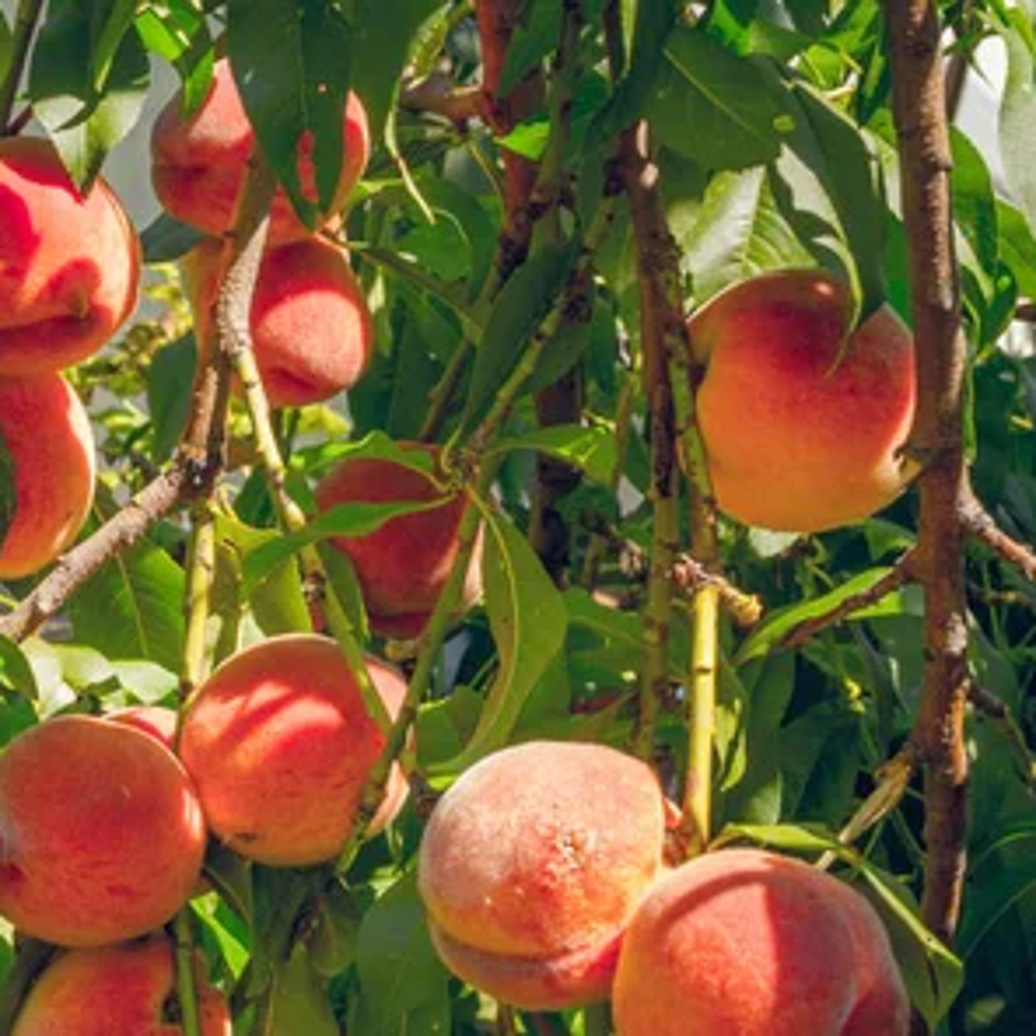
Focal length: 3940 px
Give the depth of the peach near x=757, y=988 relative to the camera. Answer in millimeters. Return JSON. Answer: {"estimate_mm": 995}
